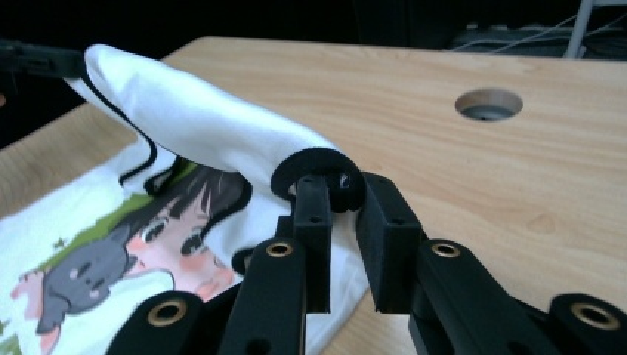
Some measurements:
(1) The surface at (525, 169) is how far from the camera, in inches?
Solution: 8.1 in
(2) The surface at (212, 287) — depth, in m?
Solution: 0.198 m
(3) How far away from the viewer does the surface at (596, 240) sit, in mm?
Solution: 164 mm
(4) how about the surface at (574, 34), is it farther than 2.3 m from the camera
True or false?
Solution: false
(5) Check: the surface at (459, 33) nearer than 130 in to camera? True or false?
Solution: true
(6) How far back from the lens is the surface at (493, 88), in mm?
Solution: 278 mm
